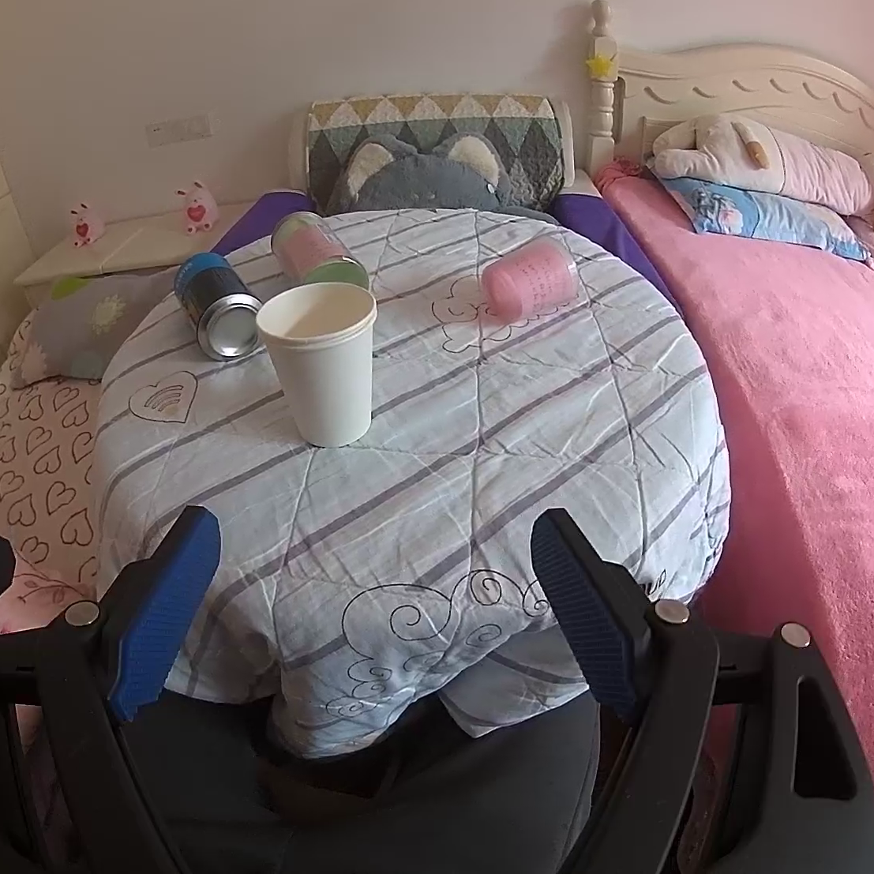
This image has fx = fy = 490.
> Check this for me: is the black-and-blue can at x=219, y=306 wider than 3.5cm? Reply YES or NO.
YES.
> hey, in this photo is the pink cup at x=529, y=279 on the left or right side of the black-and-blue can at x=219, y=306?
right
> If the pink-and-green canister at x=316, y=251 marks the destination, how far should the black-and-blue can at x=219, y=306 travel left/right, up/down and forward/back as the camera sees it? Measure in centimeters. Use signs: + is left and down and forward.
(-7.7, -5.8, 4.4)
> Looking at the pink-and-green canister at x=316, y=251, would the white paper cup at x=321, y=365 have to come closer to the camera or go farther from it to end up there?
farther
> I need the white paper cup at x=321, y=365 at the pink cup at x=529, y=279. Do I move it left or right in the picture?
right
